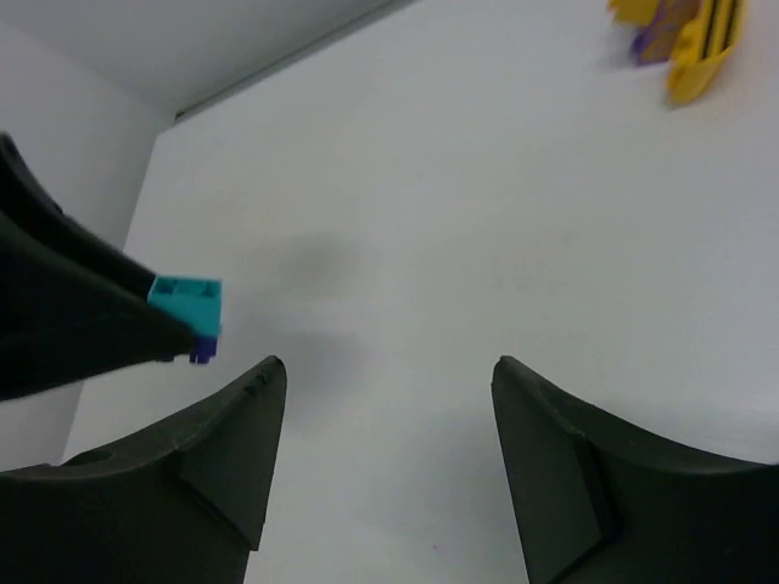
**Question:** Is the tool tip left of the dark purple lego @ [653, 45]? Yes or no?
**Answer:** Yes

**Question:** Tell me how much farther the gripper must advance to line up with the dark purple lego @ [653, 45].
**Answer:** 19.6 centimetres

